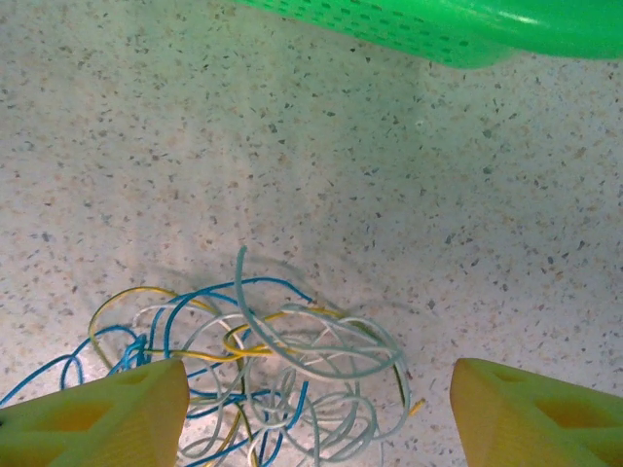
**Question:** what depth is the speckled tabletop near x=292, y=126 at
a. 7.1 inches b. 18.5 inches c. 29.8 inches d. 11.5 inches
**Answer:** a.

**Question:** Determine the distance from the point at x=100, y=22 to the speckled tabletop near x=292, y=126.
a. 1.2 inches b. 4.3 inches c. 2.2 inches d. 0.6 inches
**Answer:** b.

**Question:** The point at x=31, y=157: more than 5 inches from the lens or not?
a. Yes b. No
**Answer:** a.

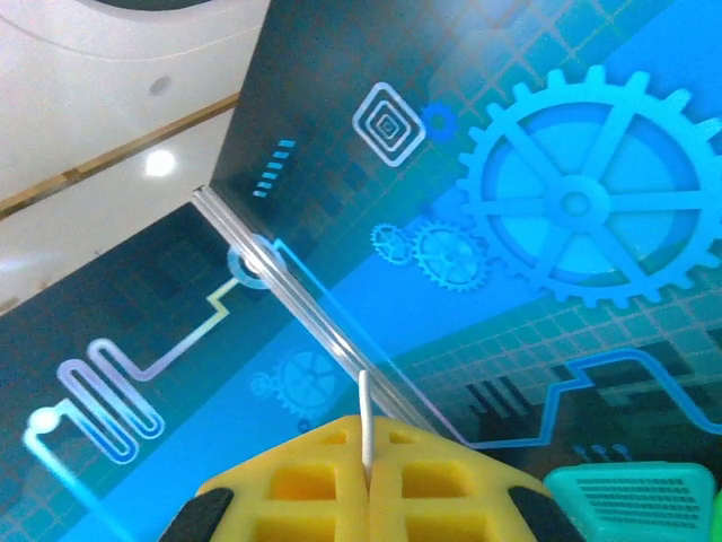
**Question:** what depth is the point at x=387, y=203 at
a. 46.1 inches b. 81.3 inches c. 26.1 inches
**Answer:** c.

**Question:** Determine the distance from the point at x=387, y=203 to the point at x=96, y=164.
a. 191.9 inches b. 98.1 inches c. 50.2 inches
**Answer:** b.

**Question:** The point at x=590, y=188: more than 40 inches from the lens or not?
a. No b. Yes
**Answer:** a.

